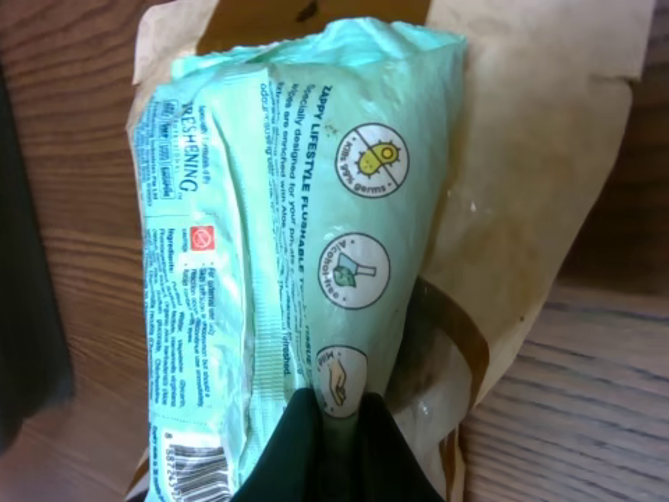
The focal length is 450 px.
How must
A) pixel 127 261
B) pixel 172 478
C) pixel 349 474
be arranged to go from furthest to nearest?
1. pixel 127 261
2. pixel 172 478
3. pixel 349 474

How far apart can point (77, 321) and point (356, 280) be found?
0.816ft

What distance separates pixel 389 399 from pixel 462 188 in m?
0.049

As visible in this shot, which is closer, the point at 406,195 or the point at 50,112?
the point at 406,195

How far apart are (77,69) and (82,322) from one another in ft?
0.464

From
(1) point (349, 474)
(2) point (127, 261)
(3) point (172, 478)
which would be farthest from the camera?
(2) point (127, 261)

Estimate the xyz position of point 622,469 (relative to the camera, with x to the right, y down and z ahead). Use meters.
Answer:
(0.074, 0.056, 0.112)

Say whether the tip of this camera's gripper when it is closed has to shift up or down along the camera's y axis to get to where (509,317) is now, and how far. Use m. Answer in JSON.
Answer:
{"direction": "up", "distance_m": 0.019}

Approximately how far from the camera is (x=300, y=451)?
2.70 inches

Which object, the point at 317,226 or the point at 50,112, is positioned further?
the point at 50,112

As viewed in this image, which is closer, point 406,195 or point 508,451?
point 406,195

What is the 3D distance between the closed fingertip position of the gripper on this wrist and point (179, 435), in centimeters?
4.5

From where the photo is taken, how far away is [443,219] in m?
0.096

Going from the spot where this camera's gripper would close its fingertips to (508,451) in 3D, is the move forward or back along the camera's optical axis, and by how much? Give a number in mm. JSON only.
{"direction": "forward", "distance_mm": 35}

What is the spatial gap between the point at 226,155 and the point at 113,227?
0.155 m

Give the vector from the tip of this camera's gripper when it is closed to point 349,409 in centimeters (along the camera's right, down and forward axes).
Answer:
(-0.1, -0.5, -1.2)

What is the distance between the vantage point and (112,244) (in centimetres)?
23.0

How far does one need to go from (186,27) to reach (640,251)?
0.490ft

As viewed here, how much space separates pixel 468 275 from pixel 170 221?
0.226 feet

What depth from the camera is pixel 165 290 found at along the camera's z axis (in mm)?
110

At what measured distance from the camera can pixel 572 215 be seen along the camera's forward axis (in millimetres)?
98

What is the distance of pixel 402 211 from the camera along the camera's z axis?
0.083 meters

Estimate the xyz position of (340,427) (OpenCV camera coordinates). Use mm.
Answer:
(1, 32, 83)

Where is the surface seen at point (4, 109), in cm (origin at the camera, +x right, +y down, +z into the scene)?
(-18.2, -7.8, 25.5)

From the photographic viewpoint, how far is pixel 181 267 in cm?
10.6

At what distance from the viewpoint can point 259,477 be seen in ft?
0.202

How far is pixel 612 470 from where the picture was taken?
0.113 meters
